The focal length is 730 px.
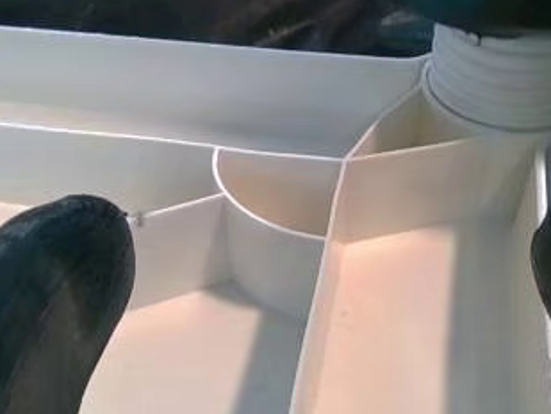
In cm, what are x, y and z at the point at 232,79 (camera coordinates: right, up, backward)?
(-1.5, 4.5, -25.4)

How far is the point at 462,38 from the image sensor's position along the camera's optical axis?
0.672ft

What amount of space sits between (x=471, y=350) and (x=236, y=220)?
7.1 centimetres

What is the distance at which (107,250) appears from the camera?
0.304ft

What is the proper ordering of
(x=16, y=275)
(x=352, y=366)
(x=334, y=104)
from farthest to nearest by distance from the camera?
(x=334, y=104)
(x=352, y=366)
(x=16, y=275)

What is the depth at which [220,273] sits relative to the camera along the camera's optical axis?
21.4 centimetres

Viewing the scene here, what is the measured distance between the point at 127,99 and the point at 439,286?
133mm

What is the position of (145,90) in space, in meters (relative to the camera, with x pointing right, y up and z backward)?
(-0.047, 0.043, -0.265)

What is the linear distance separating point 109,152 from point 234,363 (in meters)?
0.07

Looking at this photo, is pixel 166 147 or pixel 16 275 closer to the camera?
pixel 16 275

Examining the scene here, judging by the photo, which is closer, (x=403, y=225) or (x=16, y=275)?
(x=16, y=275)

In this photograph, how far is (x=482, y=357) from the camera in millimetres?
192

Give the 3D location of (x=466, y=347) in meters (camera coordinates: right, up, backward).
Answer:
(0.050, -0.037, -0.195)

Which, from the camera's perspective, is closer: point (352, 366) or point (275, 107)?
point (352, 366)

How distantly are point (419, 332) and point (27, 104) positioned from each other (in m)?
0.17

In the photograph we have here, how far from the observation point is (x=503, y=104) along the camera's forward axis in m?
0.21

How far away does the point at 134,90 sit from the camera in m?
0.27

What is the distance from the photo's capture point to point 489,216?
225mm

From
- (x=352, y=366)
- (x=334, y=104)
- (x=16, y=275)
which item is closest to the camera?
(x=16, y=275)

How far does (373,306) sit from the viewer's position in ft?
0.68

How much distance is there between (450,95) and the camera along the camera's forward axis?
0.22 m

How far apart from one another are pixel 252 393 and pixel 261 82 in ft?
0.36
